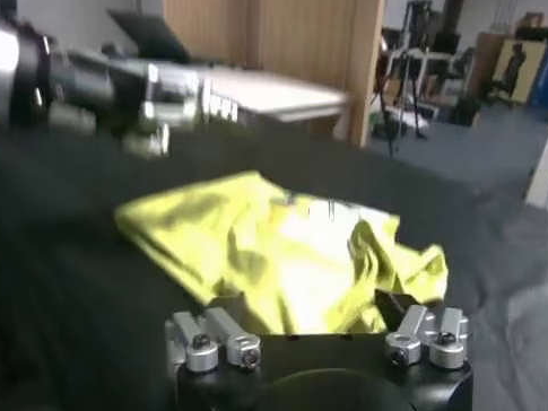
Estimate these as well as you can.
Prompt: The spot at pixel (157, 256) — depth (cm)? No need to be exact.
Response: 29 cm

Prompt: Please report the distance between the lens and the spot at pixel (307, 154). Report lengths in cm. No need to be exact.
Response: 51 cm

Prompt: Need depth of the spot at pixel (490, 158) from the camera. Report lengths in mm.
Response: 3036 mm

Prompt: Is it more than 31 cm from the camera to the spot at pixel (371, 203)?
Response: yes

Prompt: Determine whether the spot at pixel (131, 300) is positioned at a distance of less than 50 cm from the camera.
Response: yes

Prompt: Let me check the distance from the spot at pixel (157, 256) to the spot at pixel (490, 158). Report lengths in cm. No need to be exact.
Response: 337 cm

